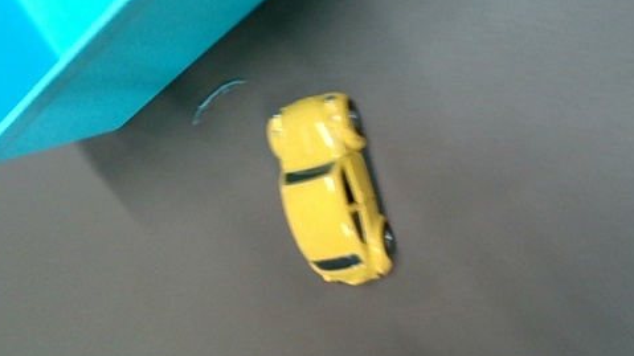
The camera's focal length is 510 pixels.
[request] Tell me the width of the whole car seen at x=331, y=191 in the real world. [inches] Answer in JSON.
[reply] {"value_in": 1.9}
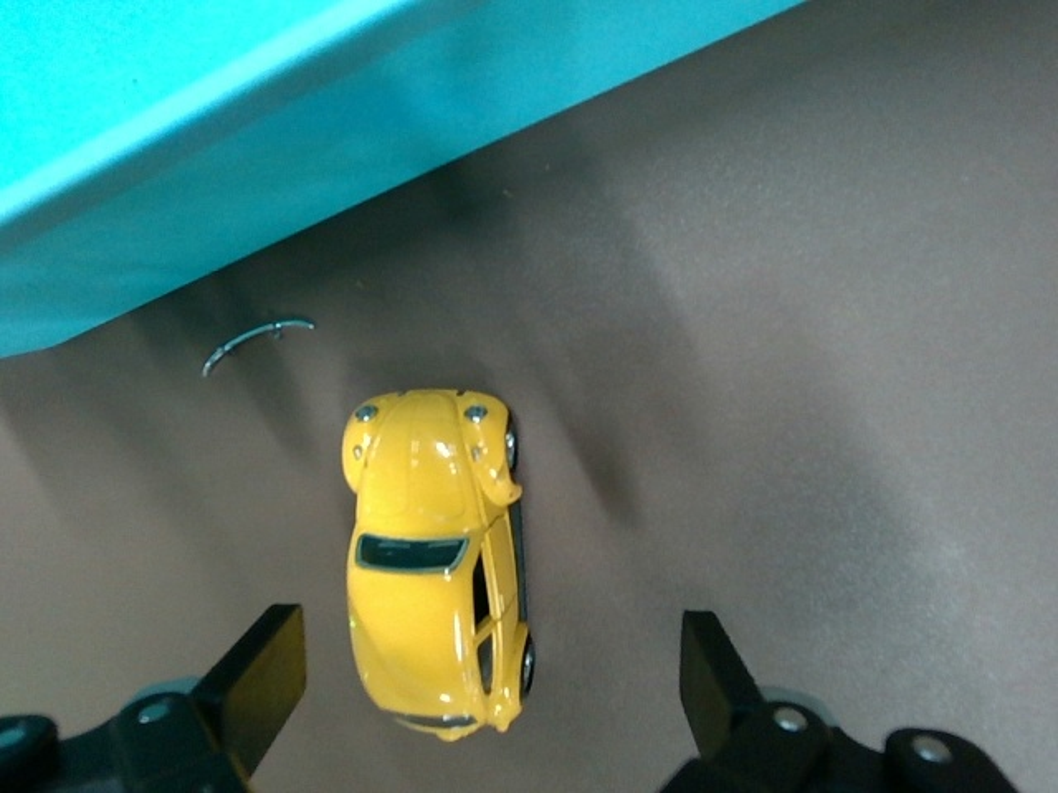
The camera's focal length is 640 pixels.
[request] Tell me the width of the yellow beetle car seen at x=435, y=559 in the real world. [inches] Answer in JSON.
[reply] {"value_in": 2.0}
